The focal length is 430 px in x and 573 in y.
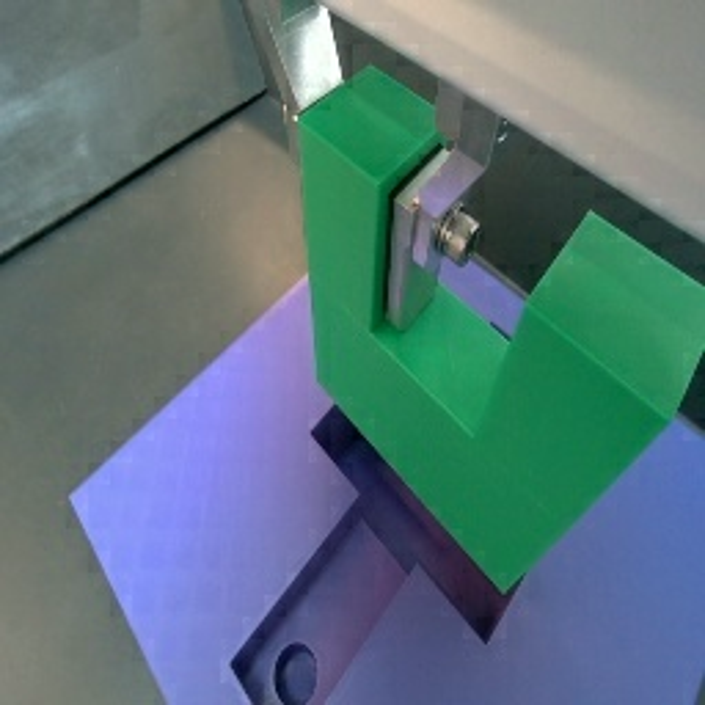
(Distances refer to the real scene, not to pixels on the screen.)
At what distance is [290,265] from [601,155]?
0.966 ft

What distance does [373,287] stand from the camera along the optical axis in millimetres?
132

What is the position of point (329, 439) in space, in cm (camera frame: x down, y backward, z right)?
(3.5, -23.2, -0.8)

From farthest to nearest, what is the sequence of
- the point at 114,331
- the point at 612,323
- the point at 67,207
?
the point at 67,207 > the point at 114,331 > the point at 612,323

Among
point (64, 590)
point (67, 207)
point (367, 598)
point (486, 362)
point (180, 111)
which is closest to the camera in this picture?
point (486, 362)

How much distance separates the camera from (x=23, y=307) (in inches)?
13.08

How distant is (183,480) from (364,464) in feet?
0.322

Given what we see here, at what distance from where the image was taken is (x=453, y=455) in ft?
0.472

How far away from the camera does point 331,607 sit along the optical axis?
0.196 meters

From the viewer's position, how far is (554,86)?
0.208 feet

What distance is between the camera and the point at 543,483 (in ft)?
0.385

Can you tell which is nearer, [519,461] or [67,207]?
[519,461]

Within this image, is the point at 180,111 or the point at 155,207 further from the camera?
the point at 180,111

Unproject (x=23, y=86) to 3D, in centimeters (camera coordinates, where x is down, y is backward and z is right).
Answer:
(-17.0, -36.3, -27.4)

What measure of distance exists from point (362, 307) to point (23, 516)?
0.243 m

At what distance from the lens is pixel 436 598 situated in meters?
0.178

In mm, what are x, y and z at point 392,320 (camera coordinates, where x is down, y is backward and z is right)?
(-8, -144, 16)

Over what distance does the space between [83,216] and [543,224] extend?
38.6 centimetres

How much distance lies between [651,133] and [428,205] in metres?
0.055

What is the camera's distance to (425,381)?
0.138 meters

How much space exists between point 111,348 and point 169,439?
0.132 meters

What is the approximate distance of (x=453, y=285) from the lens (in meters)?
0.259

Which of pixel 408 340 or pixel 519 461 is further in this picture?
pixel 408 340
